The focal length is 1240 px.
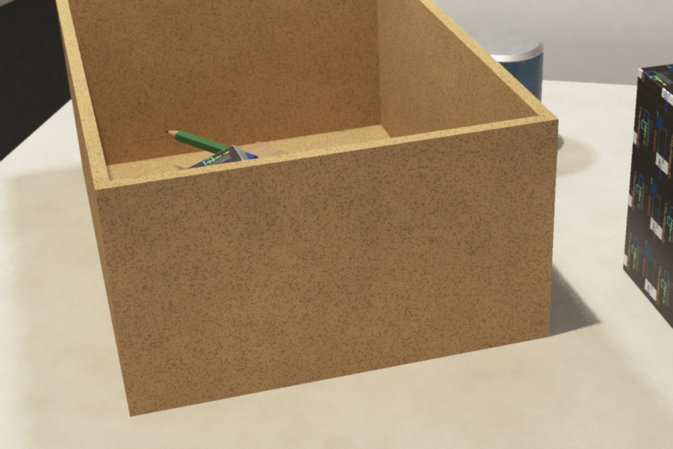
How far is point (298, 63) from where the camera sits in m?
1.17

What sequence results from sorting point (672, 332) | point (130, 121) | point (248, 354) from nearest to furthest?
1. point (248, 354)
2. point (672, 332)
3. point (130, 121)

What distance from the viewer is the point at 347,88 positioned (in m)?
1.19

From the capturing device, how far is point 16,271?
3.297ft

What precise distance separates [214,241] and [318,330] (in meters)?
0.10

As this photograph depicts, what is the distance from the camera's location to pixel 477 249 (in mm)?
839

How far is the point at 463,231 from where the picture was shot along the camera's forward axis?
2.722ft

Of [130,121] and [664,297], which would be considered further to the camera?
[130,121]

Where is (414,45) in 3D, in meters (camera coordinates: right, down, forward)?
(0.067, -0.153, 1.065)

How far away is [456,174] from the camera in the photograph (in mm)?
808

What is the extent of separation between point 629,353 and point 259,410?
26.1 centimetres

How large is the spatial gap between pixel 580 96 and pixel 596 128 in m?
0.08

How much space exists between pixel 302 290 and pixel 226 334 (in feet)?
0.19

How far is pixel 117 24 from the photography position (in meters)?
1.11

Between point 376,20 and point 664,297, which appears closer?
point 664,297

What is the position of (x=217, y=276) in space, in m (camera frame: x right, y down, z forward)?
(-0.076, 0.034, 0.797)

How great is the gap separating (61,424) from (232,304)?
5.57 inches

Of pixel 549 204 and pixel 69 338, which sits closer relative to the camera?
pixel 549 204

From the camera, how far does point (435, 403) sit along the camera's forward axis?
2.714 ft

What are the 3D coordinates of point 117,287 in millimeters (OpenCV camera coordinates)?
(-138, 40, 782)

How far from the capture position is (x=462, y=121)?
3.191 feet

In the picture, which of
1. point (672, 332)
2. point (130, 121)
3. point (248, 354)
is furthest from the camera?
point (130, 121)

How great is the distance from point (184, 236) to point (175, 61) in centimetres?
39.5
